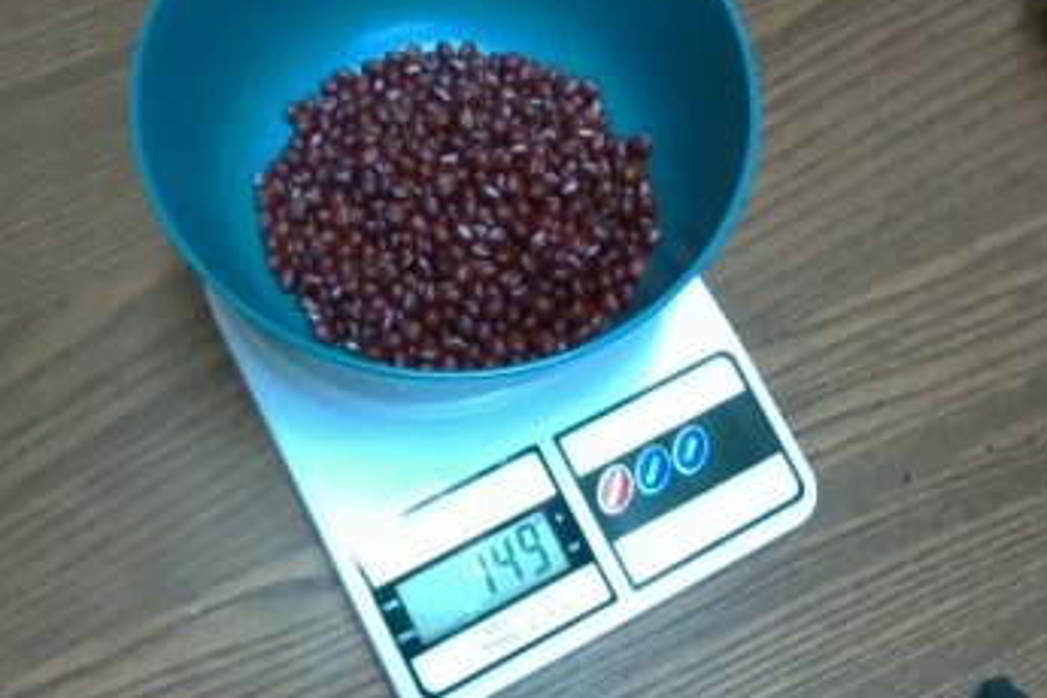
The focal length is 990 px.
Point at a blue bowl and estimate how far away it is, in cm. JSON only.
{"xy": [441, 107], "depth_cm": 32.3}
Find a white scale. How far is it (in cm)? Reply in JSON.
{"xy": [572, 514], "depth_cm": 31.9}
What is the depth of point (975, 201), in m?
0.383
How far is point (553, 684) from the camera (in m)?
0.321
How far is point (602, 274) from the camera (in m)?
0.300
